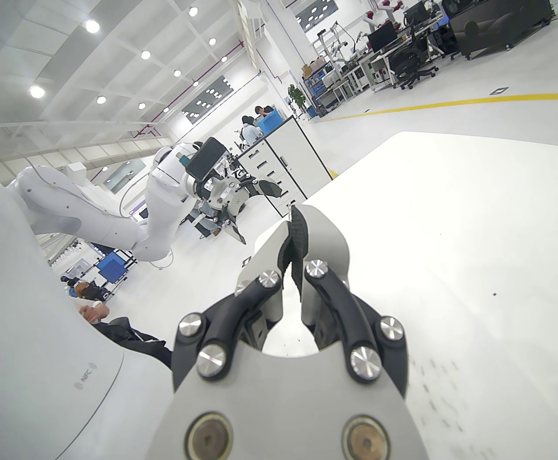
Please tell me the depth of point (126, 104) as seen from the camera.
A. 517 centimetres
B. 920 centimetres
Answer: A
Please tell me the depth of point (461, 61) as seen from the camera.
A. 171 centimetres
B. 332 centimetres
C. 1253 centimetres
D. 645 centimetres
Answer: B
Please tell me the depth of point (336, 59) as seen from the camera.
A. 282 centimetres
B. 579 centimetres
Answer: B
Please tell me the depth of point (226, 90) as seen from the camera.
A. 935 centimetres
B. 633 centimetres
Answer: B
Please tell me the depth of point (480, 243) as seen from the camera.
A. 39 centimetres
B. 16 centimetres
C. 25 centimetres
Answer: C
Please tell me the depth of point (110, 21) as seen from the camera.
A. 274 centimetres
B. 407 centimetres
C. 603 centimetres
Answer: A
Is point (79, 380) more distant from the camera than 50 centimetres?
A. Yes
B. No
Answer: B
